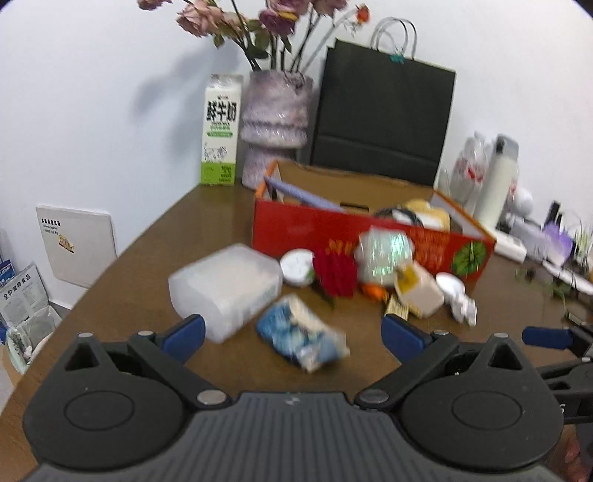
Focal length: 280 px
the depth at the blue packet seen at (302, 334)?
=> That's 20.4cm.
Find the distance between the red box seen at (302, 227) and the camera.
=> Close to 31.0cm.
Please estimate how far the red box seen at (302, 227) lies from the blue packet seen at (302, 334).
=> roughly 13.8cm
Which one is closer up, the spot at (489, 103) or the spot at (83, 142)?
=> The spot at (489, 103) is closer.
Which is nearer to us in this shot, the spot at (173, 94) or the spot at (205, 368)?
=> That's the spot at (205, 368).
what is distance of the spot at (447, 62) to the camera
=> That's 47.6cm.
